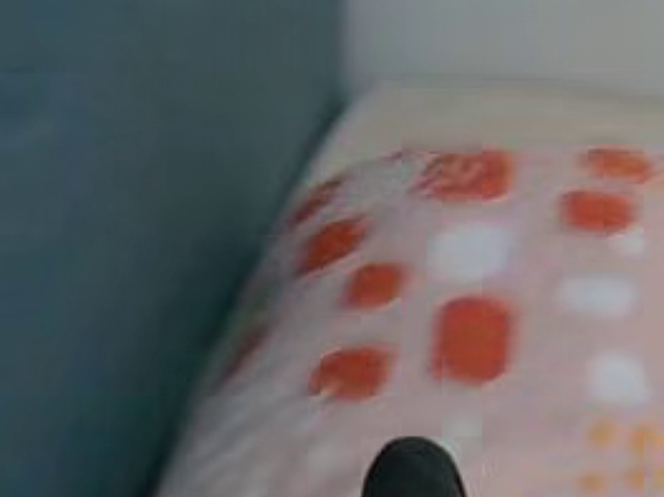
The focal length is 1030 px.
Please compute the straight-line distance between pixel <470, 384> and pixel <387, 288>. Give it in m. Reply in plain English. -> From pixel <470, 384> to pixel <387, 288> it is 0.092 m.
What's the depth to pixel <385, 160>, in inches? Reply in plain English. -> The distance from the camera to pixel <385, 160> is 29.1 in.
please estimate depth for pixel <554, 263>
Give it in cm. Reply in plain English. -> In camera coordinates, pixel <554, 263> has a depth of 58.9 cm.
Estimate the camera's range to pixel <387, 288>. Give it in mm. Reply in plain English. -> From where the picture was taken, pixel <387, 288> is about 578 mm away.
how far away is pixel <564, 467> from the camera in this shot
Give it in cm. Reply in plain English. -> Seen from the camera, pixel <564, 467> lies at a depth of 45.9 cm.
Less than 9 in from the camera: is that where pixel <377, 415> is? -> no
